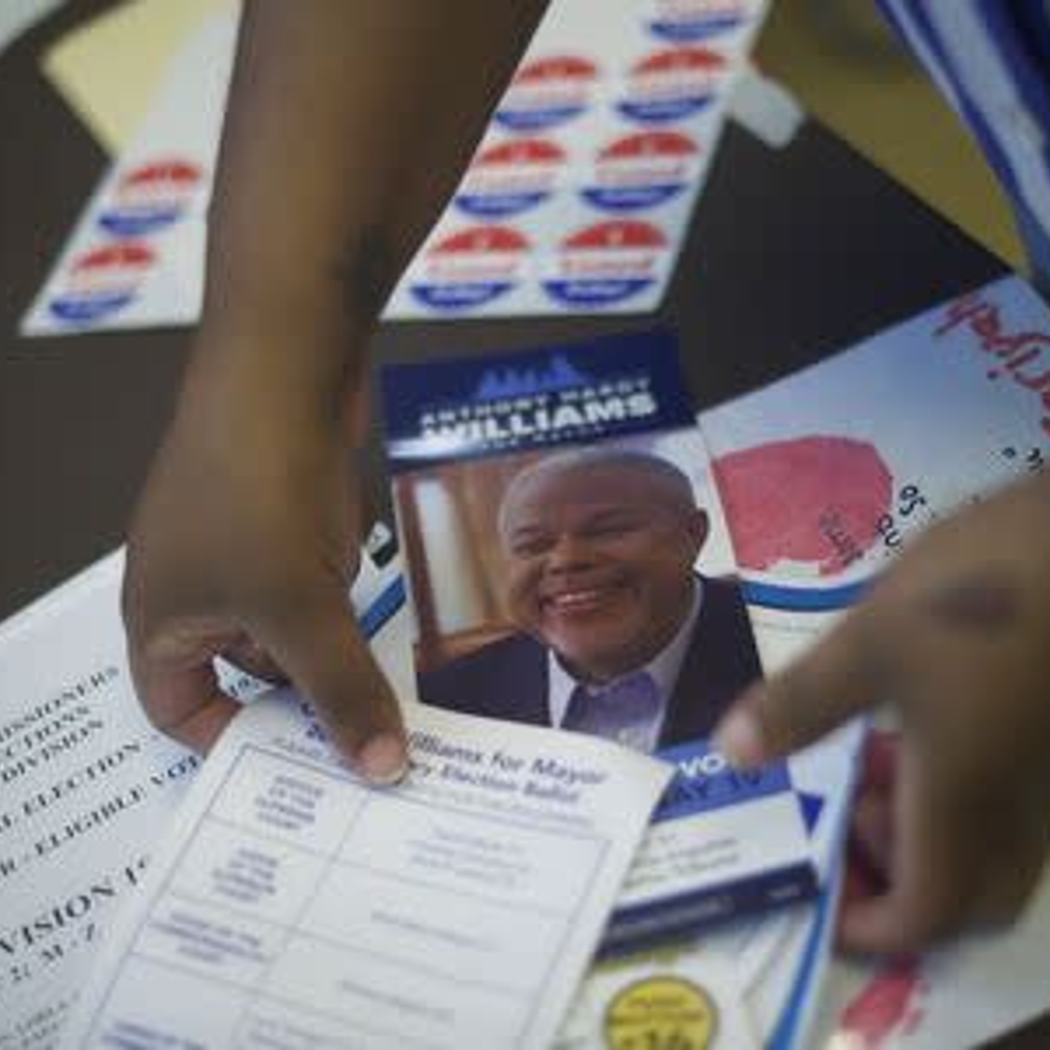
Check whether the width of the candidate photo is under 200 mm. Return a boolean.
=> True
Check whether the width of the campaign flyer at (593,600) is under 180 mm. Return a boolean.
=> True
Between the campaign flyer at (593,600) and the blue banner on flyer at (533,400), who has larger size in reality?
=> The campaign flyer
